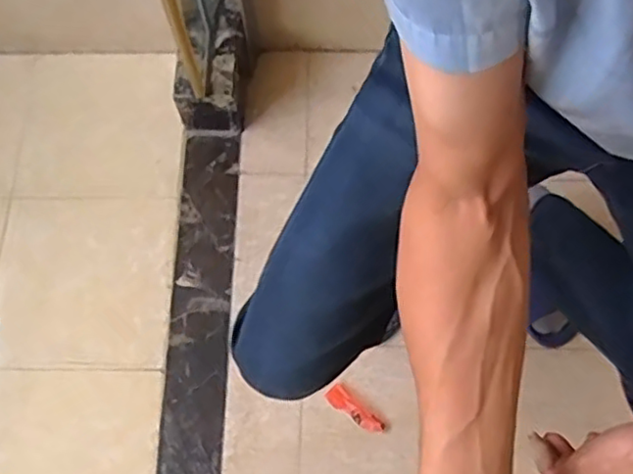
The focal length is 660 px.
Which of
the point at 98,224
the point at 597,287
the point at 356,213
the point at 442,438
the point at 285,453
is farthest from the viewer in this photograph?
the point at 98,224

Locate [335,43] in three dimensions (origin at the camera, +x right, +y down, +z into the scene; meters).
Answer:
(0.035, -0.351, 1.196)

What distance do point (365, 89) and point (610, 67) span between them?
0.315 meters

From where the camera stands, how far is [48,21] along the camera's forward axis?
112.0cm

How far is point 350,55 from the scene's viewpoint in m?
1.219

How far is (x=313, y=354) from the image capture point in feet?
2.040

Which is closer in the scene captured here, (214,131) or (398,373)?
(398,373)

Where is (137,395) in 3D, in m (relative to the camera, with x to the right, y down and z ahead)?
(-0.280, 0.248, 1.033)

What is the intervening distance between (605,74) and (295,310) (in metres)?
0.367

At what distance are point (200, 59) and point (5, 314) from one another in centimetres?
52.5

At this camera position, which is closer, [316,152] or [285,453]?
[285,453]

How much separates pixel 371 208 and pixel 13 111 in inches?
37.75

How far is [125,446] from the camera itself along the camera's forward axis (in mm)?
1017

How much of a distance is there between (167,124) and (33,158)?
24.4 cm

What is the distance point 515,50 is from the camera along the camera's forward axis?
31.9 centimetres

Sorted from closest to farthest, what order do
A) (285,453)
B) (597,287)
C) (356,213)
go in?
(356,213), (597,287), (285,453)

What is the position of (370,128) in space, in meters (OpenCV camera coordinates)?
(0.048, -0.095, 0.579)

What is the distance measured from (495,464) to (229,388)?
660 mm

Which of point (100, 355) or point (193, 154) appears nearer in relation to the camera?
point (100, 355)

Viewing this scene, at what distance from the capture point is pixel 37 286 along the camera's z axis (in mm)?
1094

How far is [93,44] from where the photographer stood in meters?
1.228

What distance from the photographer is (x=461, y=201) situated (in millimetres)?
415

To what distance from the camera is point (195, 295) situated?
1087 mm
